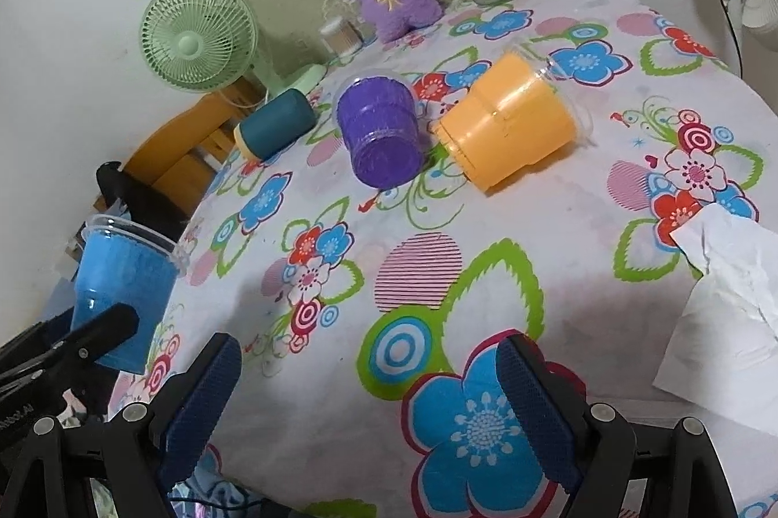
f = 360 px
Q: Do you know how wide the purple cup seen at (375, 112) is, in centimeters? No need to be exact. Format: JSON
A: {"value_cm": 6}
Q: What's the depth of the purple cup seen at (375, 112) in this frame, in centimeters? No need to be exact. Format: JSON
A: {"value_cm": 25}
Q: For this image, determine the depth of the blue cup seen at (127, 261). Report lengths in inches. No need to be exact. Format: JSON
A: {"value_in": 7}
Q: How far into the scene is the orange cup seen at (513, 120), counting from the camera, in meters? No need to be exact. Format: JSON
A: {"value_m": 0.17}
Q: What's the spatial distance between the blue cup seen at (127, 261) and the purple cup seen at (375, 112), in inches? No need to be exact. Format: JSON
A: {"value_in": 8}
